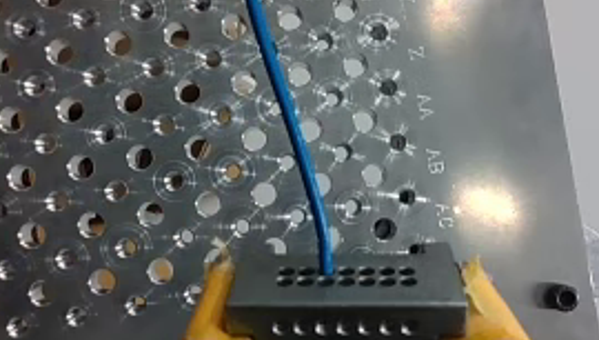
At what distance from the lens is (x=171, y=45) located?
23.8 centimetres

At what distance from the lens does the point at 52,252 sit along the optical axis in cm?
23.4

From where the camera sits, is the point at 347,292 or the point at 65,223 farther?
the point at 65,223

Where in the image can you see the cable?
(278, 74)

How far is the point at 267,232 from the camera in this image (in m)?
0.236

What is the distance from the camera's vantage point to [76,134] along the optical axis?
23.6cm

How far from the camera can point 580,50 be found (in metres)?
0.261

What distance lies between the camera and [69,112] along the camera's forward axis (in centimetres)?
23.9

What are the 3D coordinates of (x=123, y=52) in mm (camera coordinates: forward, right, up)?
(238, -61, 41)

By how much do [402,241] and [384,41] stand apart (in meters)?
0.072

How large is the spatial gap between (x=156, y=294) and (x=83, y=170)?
1.99 inches

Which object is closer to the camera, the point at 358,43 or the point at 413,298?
the point at 413,298

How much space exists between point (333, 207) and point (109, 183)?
7.8 centimetres

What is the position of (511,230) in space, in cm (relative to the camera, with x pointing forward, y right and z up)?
(23.9, 7.7, -2.2)

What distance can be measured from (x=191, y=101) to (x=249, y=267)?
0.405 ft

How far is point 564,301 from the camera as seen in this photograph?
236mm

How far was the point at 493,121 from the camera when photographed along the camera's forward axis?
9.45 inches
